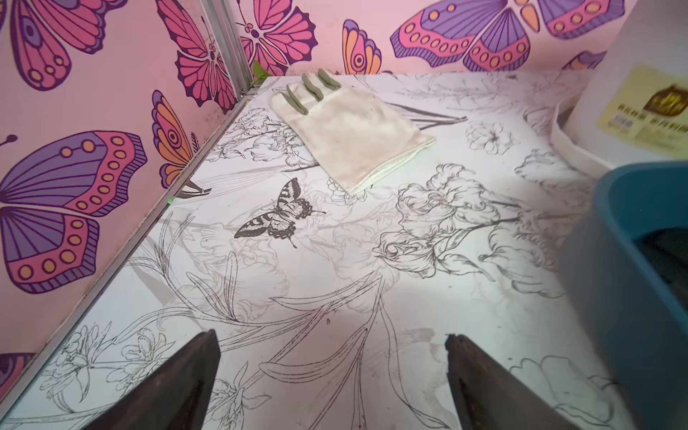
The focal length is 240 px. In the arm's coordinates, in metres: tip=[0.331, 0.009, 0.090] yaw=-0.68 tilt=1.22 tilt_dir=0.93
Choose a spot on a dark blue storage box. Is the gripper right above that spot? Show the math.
Dark blue storage box: pixel (605, 269)
Where the gripper would land: (346, 386)
Offset right in the image ≈ 0.152 m
Offset up in the image ≈ 0.042 m
Image right, in the arm's axes = (cos(yaw), sin(yaw)) = (cos(-0.68), sin(-0.68)) = (0.778, -0.629)
Image up, in the arm's axes = (-sin(yaw), cos(yaw)) = (0.629, 0.778)
Move = offset right * image right + offset up * image up = 0.152 * (0.778, -0.629) + 0.042 * (0.629, 0.778) = (0.145, -0.063) m
Goal = tip + move = (0.331, 0.009) + (0.145, -0.063) = (0.476, -0.054) m
Distance to move = sqrt(0.145^2 + (-0.063)^2) = 0.158 m
Lined up (within 0.02 m)? 0.158 >= 0.02, so no
